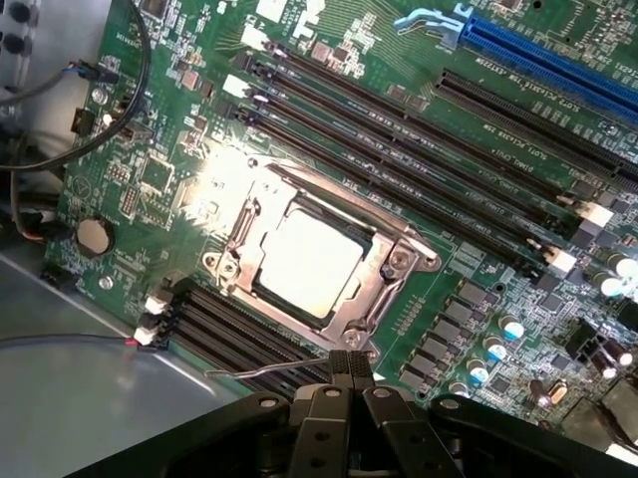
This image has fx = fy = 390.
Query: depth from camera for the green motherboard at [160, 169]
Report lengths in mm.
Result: 196 mm
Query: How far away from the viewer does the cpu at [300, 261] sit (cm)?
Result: 18.1 cm
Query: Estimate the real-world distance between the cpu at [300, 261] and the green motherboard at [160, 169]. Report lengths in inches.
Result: 3.4 in
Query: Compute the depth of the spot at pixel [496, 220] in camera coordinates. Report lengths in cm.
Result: 16.0 cm
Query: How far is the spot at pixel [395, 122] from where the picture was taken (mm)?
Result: 163 mm
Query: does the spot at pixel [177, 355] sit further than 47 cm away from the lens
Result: no
